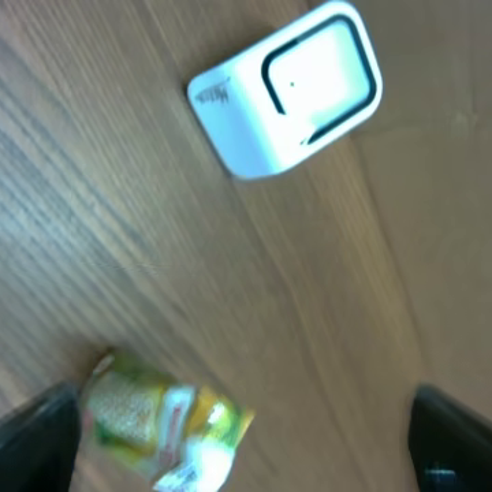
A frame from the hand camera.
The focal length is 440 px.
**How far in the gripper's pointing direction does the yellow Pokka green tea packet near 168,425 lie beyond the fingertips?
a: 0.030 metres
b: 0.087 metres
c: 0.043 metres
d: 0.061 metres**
b: 0.087 metres

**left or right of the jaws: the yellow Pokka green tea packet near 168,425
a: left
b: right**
a: left

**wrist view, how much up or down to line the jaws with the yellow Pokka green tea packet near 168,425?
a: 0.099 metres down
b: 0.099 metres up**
a: 0.099 metres down

